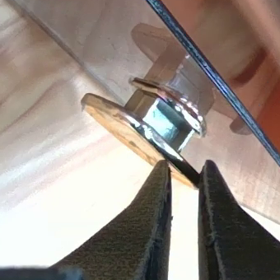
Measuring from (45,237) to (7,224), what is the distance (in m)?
0.015

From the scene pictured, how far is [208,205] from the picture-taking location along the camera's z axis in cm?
10.7

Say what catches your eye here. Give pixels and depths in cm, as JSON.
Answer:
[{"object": "metal drawer knob", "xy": [146, 123], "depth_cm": 13.3}]

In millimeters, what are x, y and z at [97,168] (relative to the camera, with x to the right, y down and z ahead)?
(-14, 9, 184)

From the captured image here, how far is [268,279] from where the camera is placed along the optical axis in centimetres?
7.3

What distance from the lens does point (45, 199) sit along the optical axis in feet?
0.573

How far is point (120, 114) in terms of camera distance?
0.457 ft

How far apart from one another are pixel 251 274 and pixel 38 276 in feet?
0.151

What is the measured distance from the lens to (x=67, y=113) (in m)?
0.170

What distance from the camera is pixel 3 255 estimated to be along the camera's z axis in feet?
0.560

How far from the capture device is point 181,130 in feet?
0.448

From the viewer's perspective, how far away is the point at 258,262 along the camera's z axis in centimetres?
8.0

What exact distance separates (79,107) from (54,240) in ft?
0.147

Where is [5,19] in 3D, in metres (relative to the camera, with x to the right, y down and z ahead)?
(-0.037, -0.033, 0.149)
